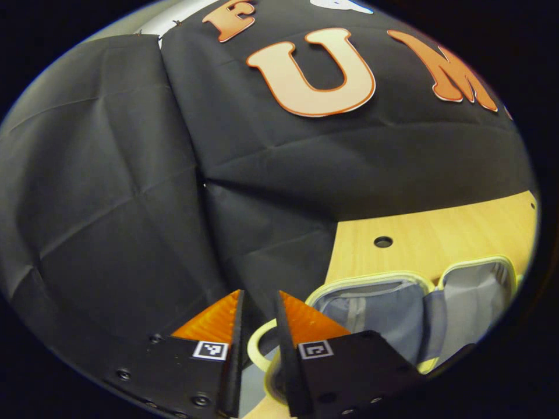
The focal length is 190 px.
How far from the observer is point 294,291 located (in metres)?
0.741

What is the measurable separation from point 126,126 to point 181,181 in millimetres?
286

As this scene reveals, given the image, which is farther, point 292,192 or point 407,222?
point 292,192

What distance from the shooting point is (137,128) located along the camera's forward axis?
39.0 cm

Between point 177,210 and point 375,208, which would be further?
point 375,208

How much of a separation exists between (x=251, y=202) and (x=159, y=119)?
0.477m

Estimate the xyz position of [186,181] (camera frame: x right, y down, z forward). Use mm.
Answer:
(-295, -103, 535)

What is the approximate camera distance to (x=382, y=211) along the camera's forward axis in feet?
1.890

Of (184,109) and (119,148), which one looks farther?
(184,109)

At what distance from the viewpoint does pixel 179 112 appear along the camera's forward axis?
0.519m

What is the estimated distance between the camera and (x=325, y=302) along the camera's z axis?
28.4cm

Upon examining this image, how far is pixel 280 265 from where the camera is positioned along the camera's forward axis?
725 mm

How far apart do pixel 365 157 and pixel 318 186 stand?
188mm

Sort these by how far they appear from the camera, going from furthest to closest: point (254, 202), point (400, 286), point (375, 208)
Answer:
1. point (254, 202)
2. point (375, 208)
3. point (400, 286)

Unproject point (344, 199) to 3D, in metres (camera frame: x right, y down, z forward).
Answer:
(0.218, -0.039, 0.597)

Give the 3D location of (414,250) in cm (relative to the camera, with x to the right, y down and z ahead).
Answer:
(34.6, 11.2, 36.9)

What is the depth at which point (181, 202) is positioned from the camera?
1.692 feet

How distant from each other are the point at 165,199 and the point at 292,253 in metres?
0.513

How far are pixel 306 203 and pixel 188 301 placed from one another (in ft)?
1.787

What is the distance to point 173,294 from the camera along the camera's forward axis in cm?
43.2

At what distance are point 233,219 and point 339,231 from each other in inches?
14.85

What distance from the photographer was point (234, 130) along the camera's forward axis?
1.800 ft

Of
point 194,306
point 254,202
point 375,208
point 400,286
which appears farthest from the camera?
point 254,202
